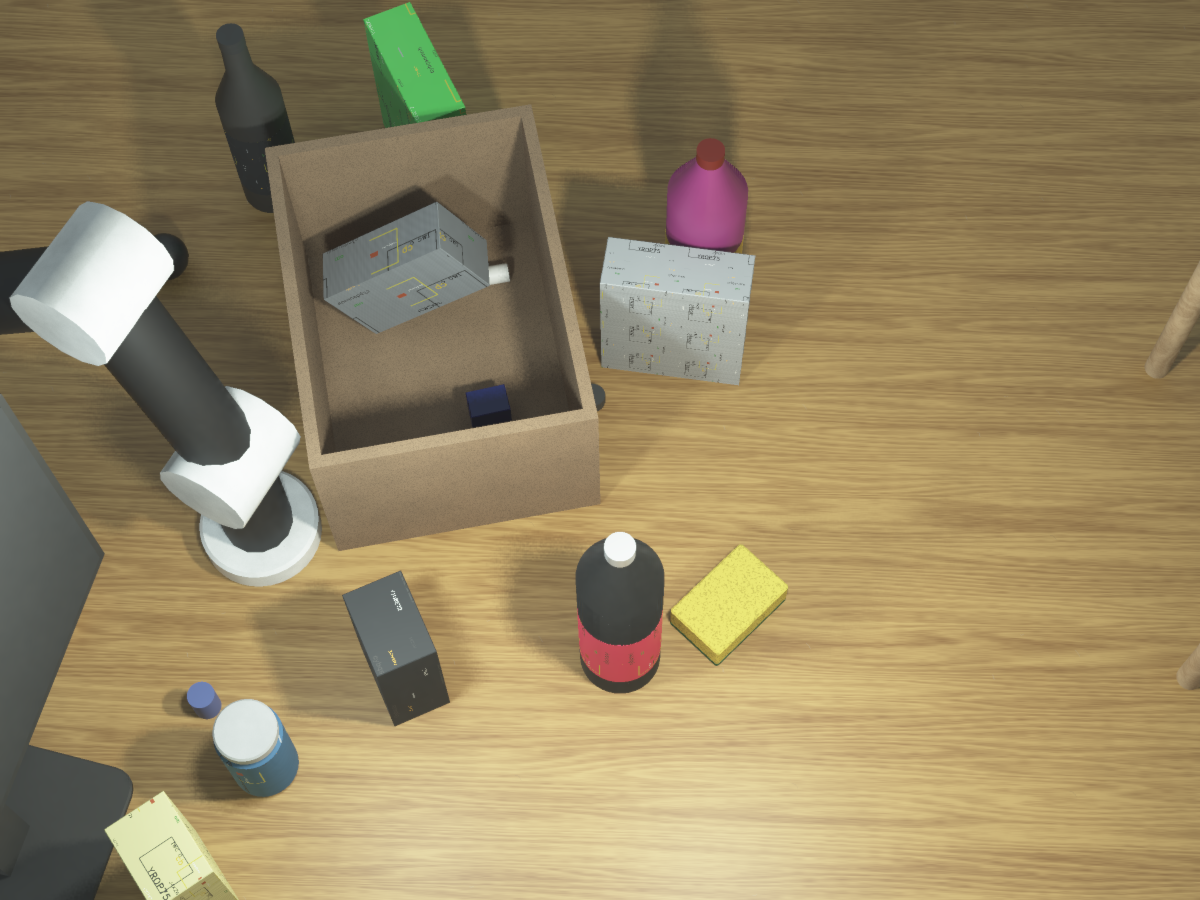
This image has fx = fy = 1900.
<question>How far back from the lens is the sponge located at column 728, row 604? Round it. Tell me briefly.</question>
<answer>The depth is 7 feet.</answer>
<question>What is the distance between the camera and the box located at column 397, row 647? Round it. Tell me briefly.</question>
<answer>Maybe 6 feet.</answer>
<question>How far back from the lens is pixel column 209, row 507? Round it. Tell me briefly.</question>
<answer>It's 6 feet away.</answer>
<question>Which is the closer of the two, pixel column 890, row 477 or pixel column 116, row 274? Tell me briefly.</question>
<answer>Pixel column 116, row 274.</answer>
